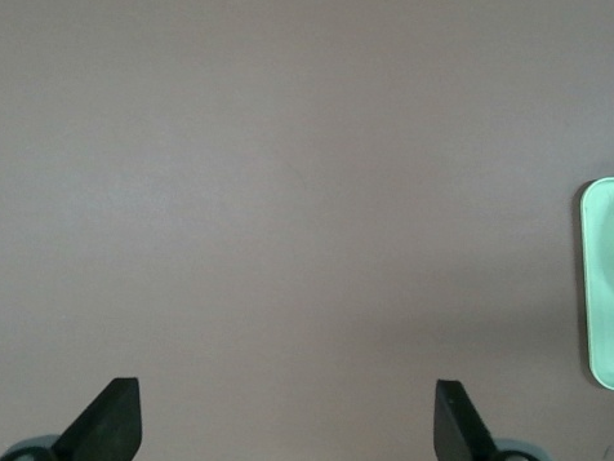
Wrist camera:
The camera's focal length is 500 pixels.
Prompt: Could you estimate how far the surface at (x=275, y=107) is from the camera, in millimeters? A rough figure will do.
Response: 618 mm

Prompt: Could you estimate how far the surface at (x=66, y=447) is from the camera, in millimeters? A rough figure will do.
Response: 117 mm

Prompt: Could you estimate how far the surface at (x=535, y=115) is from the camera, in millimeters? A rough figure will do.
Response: 613 mm

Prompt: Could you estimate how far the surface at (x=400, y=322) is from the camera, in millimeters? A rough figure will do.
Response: 622 mm

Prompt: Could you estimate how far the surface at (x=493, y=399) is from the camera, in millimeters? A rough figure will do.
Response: 622 mm

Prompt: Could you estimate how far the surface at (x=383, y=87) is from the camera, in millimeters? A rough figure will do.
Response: 615 mm

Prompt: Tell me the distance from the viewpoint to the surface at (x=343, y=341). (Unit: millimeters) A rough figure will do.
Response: 623 mm

